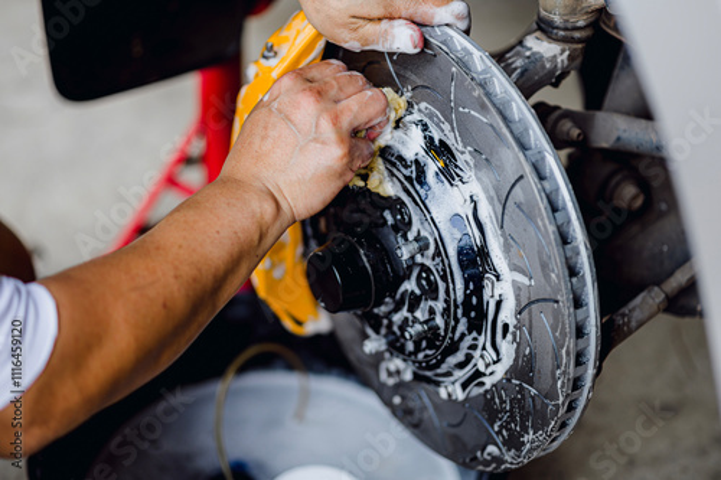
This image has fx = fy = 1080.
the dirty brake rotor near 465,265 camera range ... 82.6 cm.
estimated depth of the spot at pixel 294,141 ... 79.8 cm.
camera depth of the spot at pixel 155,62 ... 120.8 cm.
